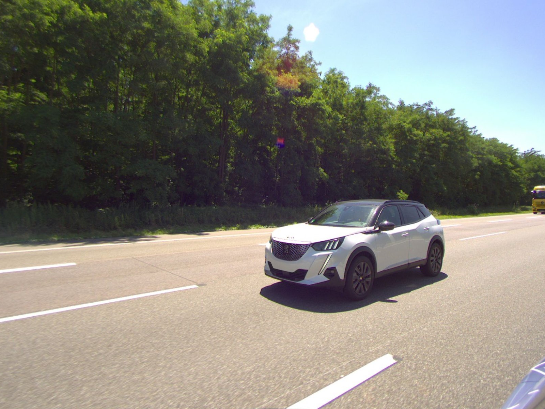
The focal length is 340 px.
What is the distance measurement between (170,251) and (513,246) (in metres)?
11.0

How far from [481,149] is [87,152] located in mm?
54152

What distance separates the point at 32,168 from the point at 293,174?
60.1ft

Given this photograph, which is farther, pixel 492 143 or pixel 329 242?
pixel 492 143

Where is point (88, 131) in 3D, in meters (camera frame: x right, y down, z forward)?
(-9.59, -3.69, 17.54)

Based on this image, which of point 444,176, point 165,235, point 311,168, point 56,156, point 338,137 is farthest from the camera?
point 444,176

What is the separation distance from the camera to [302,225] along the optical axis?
642 centimetres

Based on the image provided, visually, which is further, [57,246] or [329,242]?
[57,246]

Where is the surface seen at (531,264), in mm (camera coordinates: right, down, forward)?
(6106, 1359, 8006)

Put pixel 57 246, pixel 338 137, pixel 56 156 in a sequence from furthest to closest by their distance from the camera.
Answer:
pixel 338 137 → pixel 56 156 → pixel 57 246

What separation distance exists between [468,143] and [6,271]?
52.9 metres

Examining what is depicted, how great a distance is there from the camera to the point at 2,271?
25.1 ft

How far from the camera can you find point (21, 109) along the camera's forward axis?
15.4 metres

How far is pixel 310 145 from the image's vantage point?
30634 millimetres

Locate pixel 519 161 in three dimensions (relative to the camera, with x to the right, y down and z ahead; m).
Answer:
(48.09, -8.02, 65.82)

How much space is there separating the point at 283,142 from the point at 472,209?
33.0 metres

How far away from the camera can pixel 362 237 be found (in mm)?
5372

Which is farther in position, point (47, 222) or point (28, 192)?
point (28, 192)

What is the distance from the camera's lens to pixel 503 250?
410 inches

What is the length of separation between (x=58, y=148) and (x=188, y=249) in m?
10.9

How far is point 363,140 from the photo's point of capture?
34655 mm

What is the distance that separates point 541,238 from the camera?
13483 millimetres

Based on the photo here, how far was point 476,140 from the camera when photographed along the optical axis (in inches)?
1931
